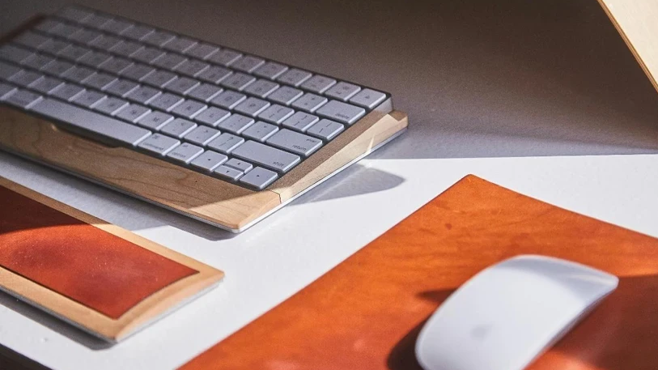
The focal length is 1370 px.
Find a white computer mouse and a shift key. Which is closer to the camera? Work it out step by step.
White computer mouse: pixel (507, 318), depth ≈ 63.4 cm
Shift key: pixel (266, 156), depth ≈ 79.6 cm
Depths: 63.4 < 79.6
Answer: white computer mouse
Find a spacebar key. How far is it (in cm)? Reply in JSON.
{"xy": [90, 121], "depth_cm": 85.6}
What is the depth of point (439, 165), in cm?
80.2
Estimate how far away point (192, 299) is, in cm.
70.9
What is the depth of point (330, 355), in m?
0.658
